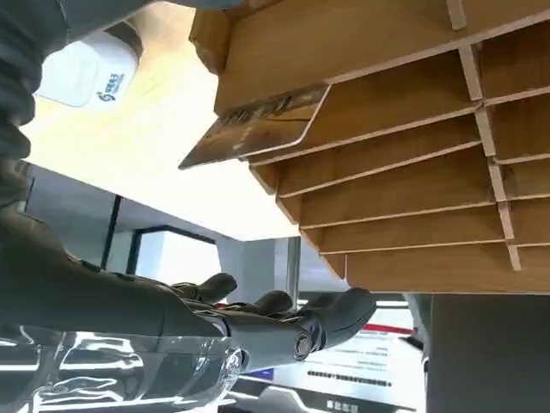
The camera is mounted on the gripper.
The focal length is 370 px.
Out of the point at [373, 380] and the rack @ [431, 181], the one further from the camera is the point at [373, 380].
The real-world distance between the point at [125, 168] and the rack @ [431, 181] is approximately 36.2cm.
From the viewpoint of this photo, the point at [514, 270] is 18.0cm away.
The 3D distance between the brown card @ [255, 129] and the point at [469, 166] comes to 9.9cm.
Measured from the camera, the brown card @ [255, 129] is 13.5cm away.
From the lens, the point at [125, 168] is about 43.6cm away.
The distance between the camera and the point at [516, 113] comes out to 13.8cm.
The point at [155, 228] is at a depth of 373.6cm.
